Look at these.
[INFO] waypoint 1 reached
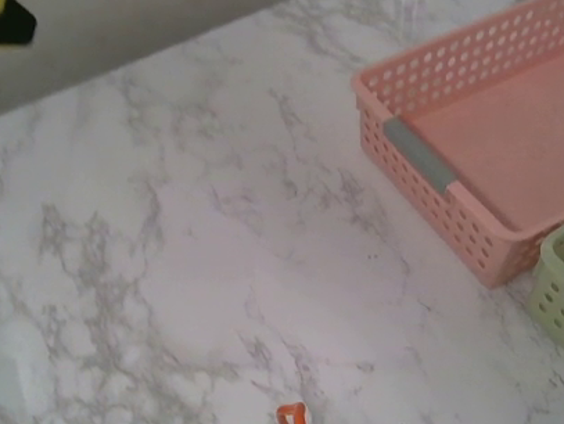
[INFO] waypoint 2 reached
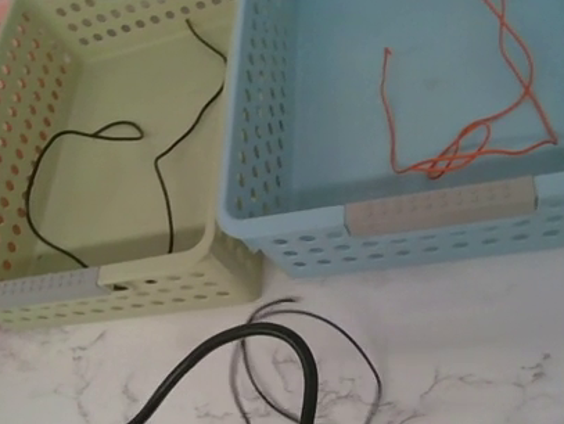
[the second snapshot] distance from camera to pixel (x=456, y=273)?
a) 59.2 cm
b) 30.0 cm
b
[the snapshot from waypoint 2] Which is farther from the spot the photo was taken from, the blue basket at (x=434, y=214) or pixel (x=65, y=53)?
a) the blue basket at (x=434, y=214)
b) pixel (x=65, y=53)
b
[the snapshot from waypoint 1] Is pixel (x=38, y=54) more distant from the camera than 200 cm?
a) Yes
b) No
b
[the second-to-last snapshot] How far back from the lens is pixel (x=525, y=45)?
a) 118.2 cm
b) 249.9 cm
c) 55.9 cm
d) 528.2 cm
c
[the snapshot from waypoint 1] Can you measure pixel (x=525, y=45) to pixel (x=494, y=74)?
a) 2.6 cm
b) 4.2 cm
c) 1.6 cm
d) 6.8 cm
b
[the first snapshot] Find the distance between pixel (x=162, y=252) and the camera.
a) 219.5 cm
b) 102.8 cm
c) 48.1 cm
c
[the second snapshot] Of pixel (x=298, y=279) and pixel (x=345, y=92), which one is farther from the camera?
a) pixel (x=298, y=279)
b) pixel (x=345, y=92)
b
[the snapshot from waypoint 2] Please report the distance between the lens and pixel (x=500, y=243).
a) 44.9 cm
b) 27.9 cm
b
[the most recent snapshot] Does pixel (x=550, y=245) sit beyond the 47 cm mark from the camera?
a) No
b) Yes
a
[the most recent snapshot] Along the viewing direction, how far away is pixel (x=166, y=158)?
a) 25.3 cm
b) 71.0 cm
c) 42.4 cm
c
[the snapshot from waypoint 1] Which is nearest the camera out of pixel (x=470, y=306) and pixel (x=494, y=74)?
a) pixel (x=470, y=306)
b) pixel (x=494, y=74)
a
